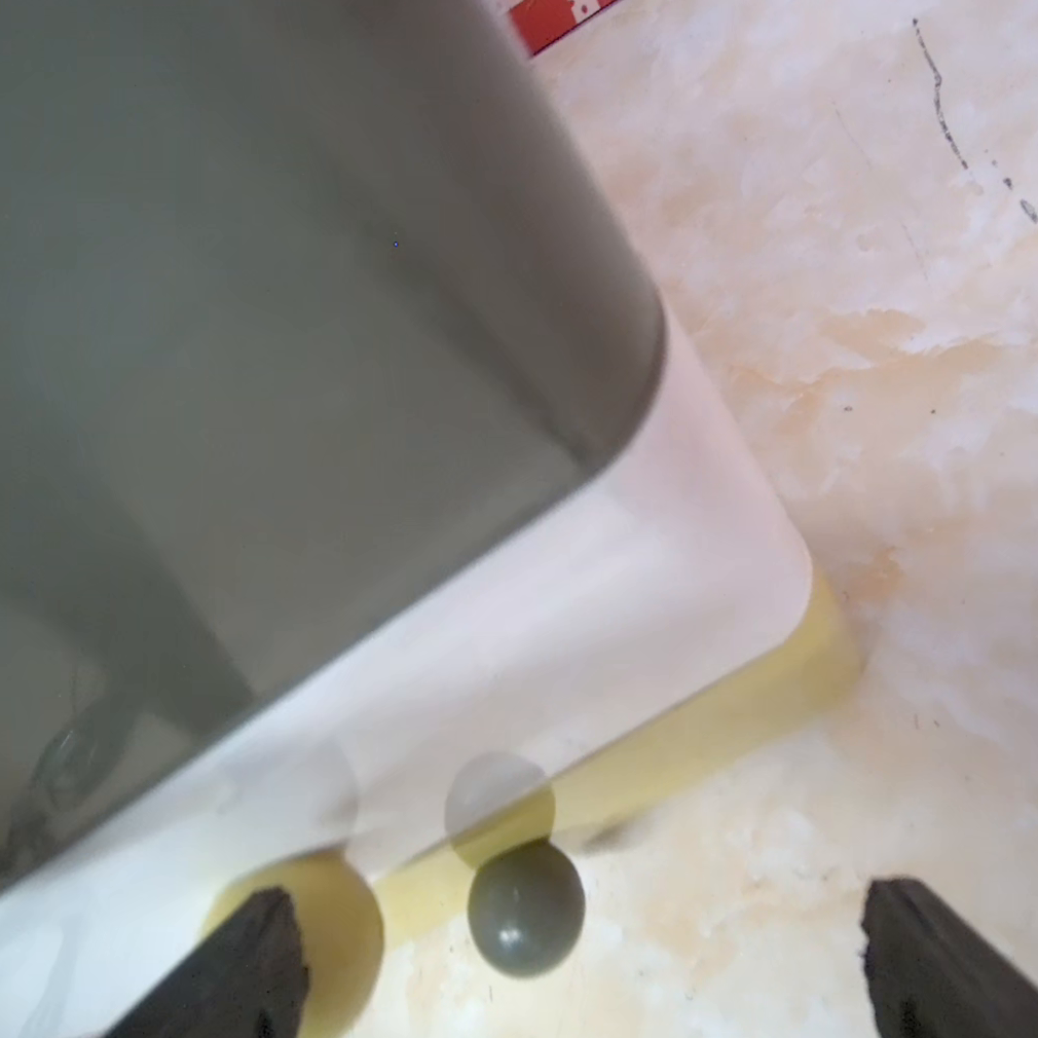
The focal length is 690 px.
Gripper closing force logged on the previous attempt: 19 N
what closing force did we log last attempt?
19 N
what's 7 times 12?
84
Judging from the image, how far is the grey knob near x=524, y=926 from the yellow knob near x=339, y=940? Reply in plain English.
They're about 2.5 in apart.
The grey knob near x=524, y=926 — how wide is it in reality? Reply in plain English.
Probably around 1.1 in.
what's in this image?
A close-up of a large object with a dark grey panel and a pale rounded edge, with a dark round knob-like piece and a yellow round one next to it, on a cream and peach marbled surface.
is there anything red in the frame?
Yes, at the top edge
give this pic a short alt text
A wrist camera looks down past gripper tips at two round objects beside a pale, round-cornered object on a marbled surface.
